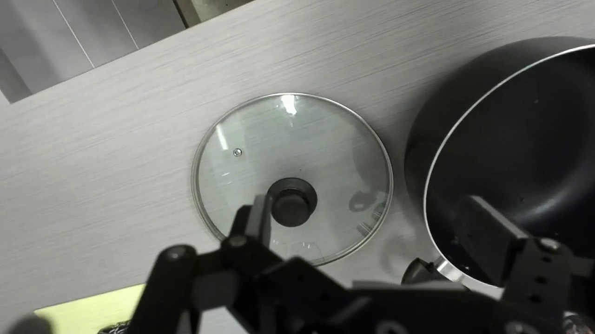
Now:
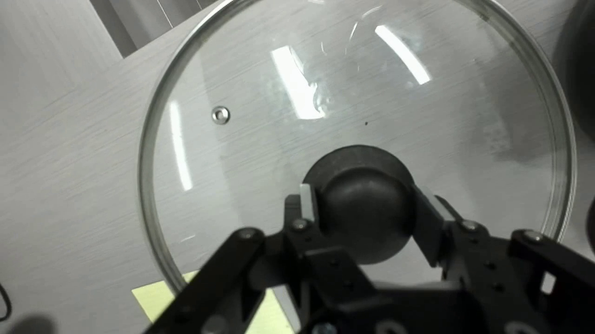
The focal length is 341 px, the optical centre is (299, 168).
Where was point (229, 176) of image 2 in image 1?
[124, 215]
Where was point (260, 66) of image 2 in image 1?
[150, 124]
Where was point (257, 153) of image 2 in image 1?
[151, 197]
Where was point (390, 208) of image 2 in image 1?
moved
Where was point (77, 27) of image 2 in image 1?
out of view
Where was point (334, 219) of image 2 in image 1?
moved
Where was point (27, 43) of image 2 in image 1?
out of view
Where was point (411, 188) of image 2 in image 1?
on the gripper
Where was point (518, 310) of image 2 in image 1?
on the gripper
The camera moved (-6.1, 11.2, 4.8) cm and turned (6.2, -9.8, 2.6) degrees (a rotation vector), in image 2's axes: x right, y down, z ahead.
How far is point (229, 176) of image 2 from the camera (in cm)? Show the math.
Same point in image 1: (124, 215)
Lens distortion: small
With the camera's turn undone = (124, 215) rotated by (-6.2, 9.8, -2.6) degrees = (192, 255)
Parallax in y = 255 - 176 = 79 px
Pixels from centre = 255 - 168 = 87 px
Depth = (focal length × move down - pixels from centre × move ahead) / parallax = (341 × 11.2 - 87 × 4.8) / 79 = (3819.2 - 417.6) / 79 = 3401.6 / 79 = 43.1 cm
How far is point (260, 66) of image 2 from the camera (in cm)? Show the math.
Same point in image 1: (150, 124)
Lens distortion: small
With the camera's turn undone = (150, 124) rotated by (-6.2, 9.8, -2.6) degrees = (215, 168)
Parallax in y = 168 - 66 = 102 px
Pixels from centre = 168 - 168 = 0 px
Depth = (focal length × move down - pixels from centre × move ahead) / parallax = (341 × 11.2 - 0 × 4.8) / 102 = (3819.2 - 0) / 102 = 3819.2 / 102 = 37.4 cm
